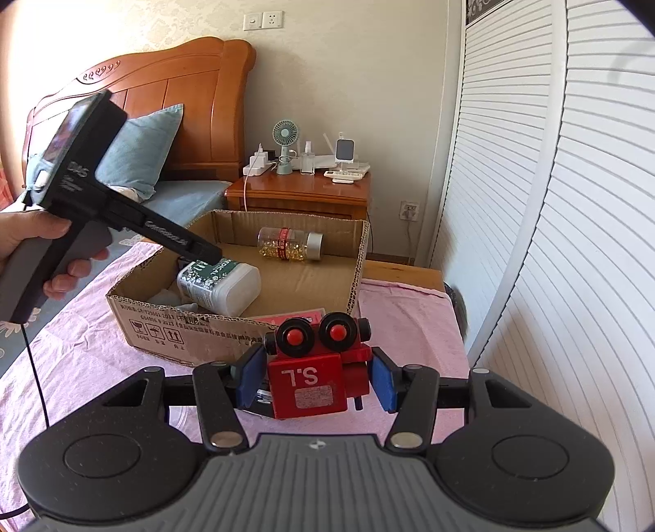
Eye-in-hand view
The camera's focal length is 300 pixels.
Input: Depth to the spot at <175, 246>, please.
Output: about 0.200 meters
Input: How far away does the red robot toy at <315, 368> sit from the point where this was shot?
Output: about 0.121 meters
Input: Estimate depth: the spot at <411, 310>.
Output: about 0.382 meters
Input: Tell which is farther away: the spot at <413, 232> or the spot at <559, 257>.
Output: the spot at <413, 232>
